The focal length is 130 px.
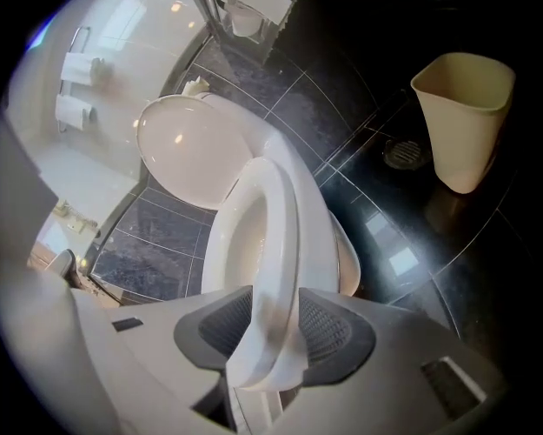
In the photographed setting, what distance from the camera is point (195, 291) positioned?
0.488 m

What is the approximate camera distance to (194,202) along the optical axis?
468mm

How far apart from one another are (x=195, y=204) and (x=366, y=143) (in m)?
0.816

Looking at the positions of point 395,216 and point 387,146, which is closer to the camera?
point 395,216

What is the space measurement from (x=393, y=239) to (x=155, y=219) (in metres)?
1.017

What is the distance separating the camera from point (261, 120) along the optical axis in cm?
41.6

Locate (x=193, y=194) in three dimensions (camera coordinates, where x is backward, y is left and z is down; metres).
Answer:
(-0.454, 0.296, -0.089)

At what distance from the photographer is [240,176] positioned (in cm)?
38.5

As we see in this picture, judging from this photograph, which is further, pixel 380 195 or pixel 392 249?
pixel 380 195

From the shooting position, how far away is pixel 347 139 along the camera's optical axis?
0.599m

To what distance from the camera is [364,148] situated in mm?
511

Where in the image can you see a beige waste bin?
[466,116]

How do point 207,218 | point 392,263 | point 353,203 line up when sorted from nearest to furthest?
point 392,263
point 353,203
point 207,218

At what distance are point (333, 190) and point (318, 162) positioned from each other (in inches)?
8.12

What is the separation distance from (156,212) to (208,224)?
30.5 cm

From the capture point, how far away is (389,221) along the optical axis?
1.144ft

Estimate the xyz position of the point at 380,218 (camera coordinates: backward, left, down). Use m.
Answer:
(-0.379, -0.379, 0.002)

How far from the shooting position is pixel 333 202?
1.874ft
